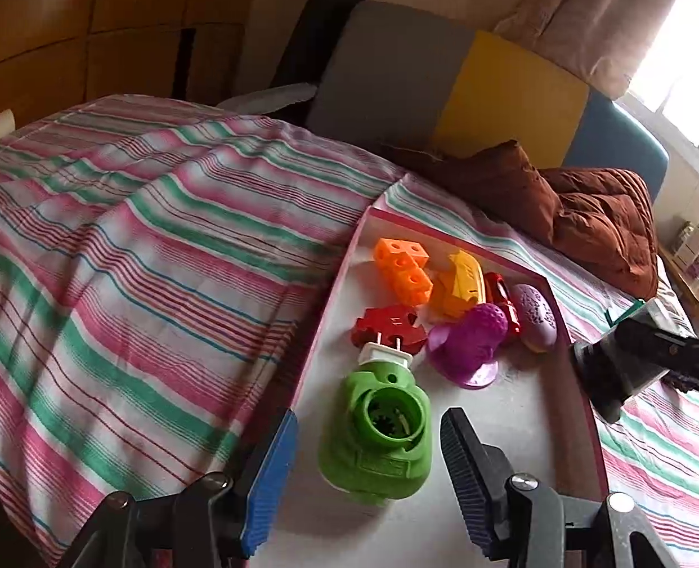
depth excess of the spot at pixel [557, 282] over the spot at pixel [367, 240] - 0.079 meters
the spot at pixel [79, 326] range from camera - 0.164 meters
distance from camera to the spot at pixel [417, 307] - 0.258 meters
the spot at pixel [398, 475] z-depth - 0.125 meters
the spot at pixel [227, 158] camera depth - 0.383 meters
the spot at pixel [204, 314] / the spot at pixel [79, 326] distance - 0.086 meters
